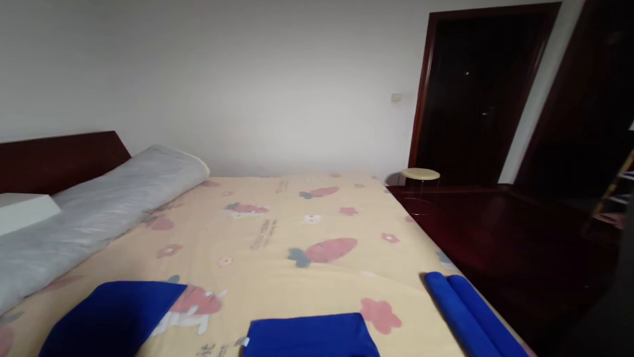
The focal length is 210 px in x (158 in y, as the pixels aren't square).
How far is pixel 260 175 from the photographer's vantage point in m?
1.737

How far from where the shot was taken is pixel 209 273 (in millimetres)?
766

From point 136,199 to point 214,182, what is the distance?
633mm

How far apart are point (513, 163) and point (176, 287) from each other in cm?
335.2

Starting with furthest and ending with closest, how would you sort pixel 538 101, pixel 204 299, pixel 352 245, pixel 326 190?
pixel 538 101 → pixel 326 190 → pixel 352 245 → pixel 204 299

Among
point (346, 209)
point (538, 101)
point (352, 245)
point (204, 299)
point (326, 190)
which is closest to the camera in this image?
point (204, 299)

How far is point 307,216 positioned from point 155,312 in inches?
27.76

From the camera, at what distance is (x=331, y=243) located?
0.911 metres

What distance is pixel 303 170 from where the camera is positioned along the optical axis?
5.742 ft

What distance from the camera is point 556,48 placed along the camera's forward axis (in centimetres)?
165.0

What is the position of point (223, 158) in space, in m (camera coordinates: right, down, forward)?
(-0.827, -0.240, 1.812)

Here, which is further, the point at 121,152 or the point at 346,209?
the point at 121,152

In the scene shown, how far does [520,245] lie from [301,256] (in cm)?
166.8

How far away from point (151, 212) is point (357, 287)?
1218mm

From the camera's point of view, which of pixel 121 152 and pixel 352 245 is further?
pixel 121 152

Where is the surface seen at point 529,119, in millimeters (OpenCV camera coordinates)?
(2102, -787, 2218)

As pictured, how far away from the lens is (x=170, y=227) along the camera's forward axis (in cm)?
105.1

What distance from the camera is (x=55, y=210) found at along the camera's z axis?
935mm

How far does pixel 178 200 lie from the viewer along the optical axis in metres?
1.404

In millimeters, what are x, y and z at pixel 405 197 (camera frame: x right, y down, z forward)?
(953, 259, 2415)

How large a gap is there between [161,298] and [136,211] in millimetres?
629

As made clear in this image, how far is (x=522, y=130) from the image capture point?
233.4 cm

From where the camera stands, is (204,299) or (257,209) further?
(257,209)
